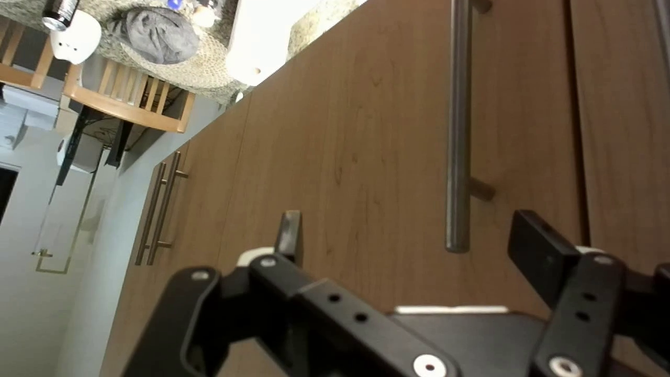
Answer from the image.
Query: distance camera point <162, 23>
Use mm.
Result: 1086 mm
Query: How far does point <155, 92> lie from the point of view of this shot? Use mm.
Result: 1716 mm
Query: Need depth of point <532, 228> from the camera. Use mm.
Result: 143 mm
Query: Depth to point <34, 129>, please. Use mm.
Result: 4007 mm
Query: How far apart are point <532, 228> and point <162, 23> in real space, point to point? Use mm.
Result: 1204 mm
